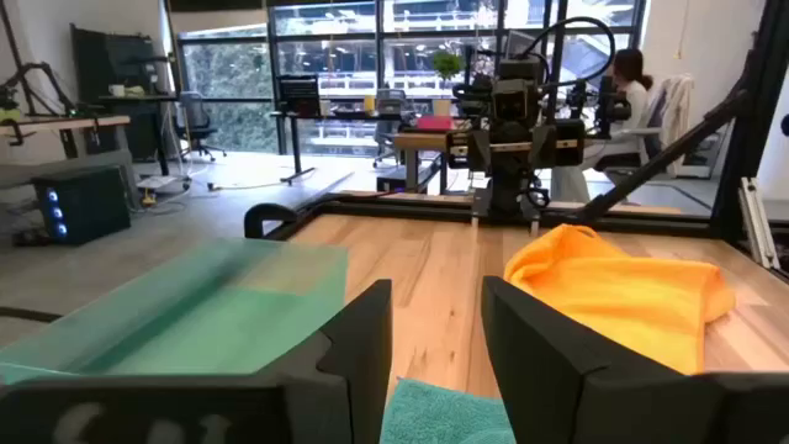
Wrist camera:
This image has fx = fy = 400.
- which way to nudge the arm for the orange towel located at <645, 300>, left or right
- Right.
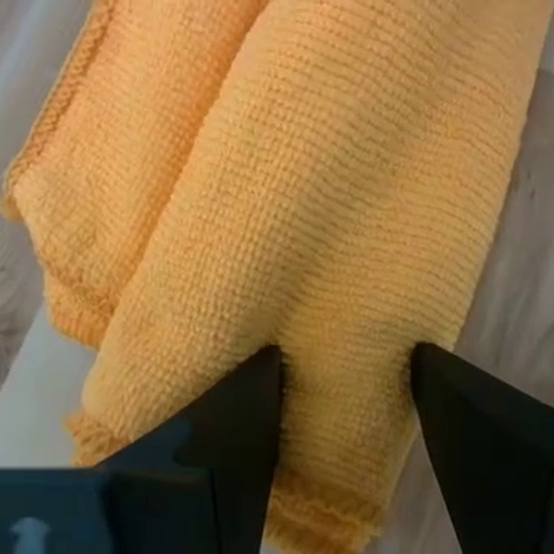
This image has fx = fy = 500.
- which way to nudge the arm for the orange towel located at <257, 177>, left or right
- Left.
